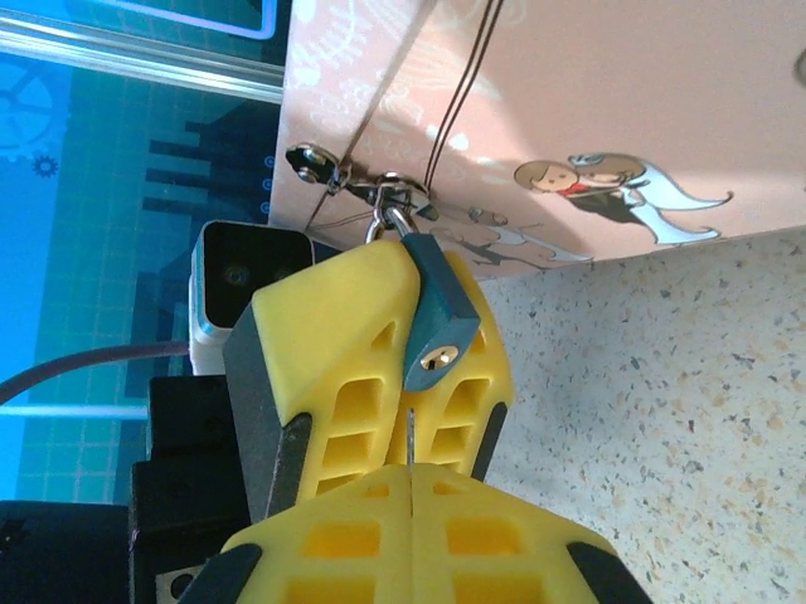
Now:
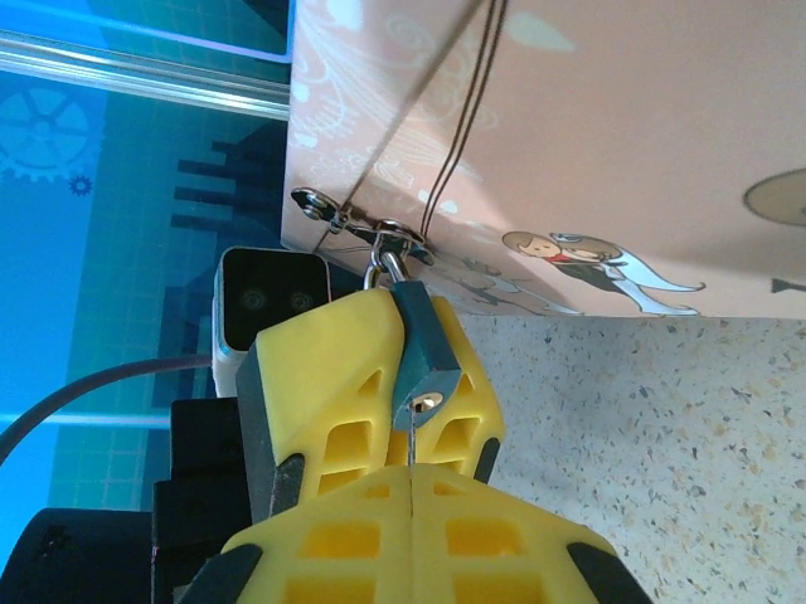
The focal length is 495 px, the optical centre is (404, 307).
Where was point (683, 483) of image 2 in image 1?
[678, 459]
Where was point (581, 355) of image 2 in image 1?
[567, 328]
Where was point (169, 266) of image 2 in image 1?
[141, 251]
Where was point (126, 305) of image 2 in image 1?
[96, 291]
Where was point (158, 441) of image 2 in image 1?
[132, 432]
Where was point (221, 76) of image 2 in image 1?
[193, 52]
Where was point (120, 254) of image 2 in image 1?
[89, 239]
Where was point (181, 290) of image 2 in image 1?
[155, 275]
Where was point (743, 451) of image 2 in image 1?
[745, 421]
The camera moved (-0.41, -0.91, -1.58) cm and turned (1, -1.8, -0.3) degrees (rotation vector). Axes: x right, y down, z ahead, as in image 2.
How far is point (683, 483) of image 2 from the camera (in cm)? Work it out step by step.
In image 1: (678, 459)
Lens distortion: small
Corrected for the turn = (678, 459) rotated by (-1, 1.8, 0.3) degrees = (699, 473)
Parallax in x = 699 - 683 = 16 px
Pixels from centre = 699 - 404 = 295 px
Depth = (focal length * move right - pixels from centre * move ahead) / parallax = (495 * (-0.41) - 295 * (-1.58)) / 16 = (-202.95 - (-466.1)) / 16 = 263.15 / 16 = 16.4 cm
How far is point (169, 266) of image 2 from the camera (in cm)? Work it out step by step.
In image 1: (141, 251)
Lens distortion: small
Corrected for the turn = (141, 251) rotated by (-1, 1.8, 0.3) degrees = (161, 259)
Parallax in x = 161 - 169 = -8 px, too small to triangulate
Depth ~ 71.7 cm
